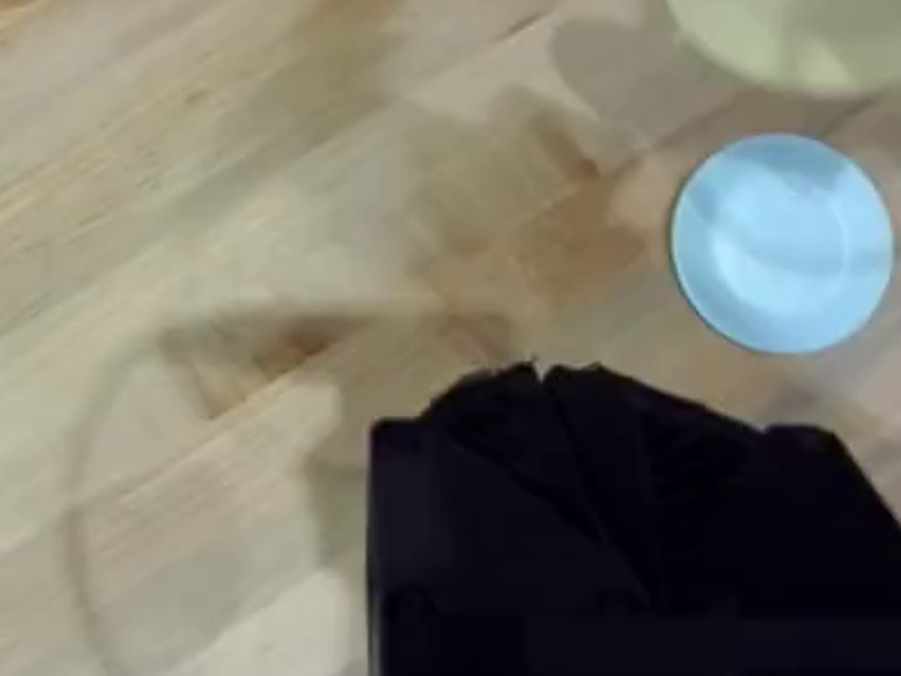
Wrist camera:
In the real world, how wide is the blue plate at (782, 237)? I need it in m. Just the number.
0.117
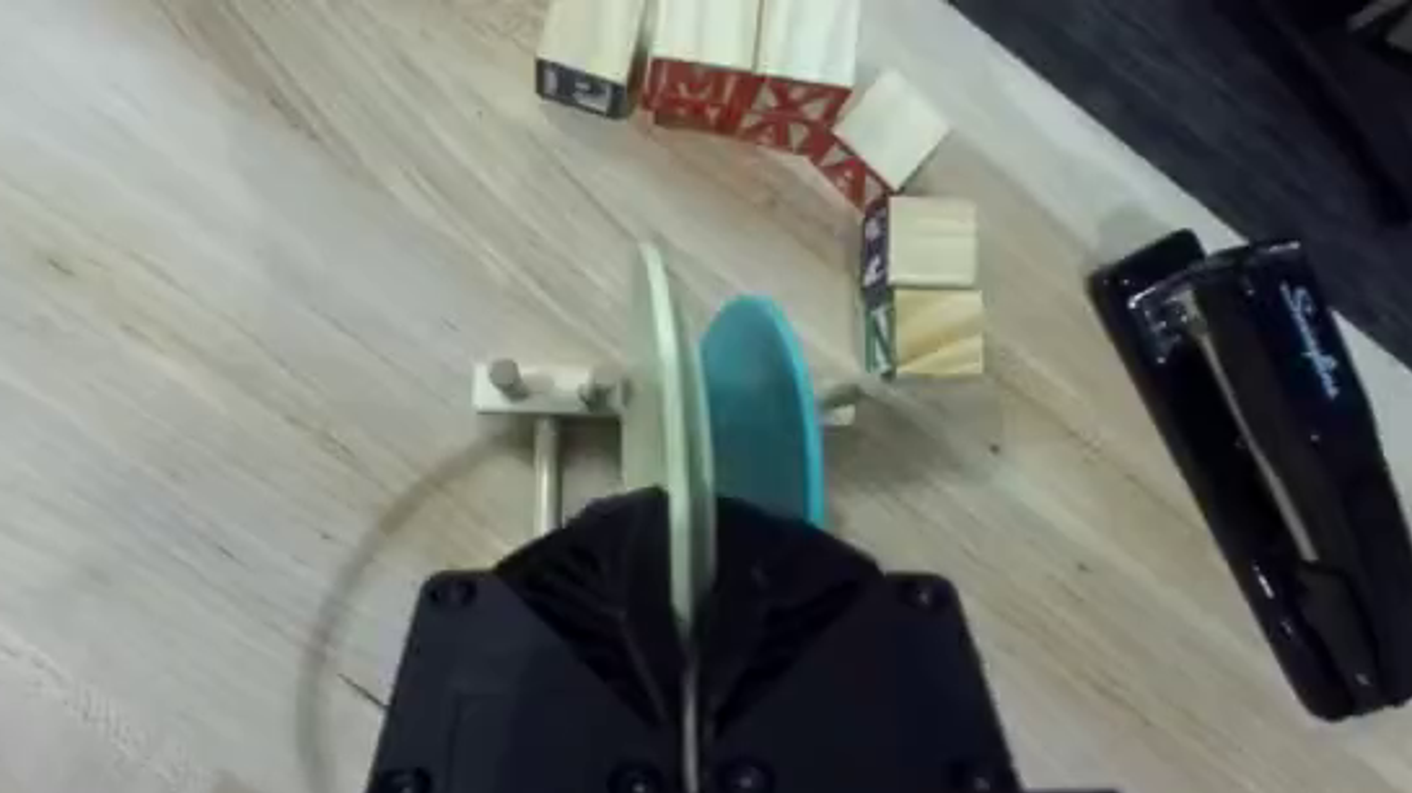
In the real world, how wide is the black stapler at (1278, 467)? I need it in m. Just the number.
0.064
